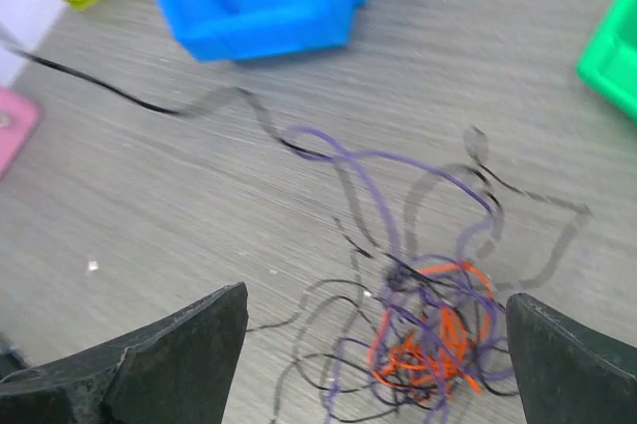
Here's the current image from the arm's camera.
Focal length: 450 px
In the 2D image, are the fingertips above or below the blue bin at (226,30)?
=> Below
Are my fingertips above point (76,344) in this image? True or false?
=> True
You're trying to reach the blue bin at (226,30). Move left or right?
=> left
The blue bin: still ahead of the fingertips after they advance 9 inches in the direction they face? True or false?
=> True
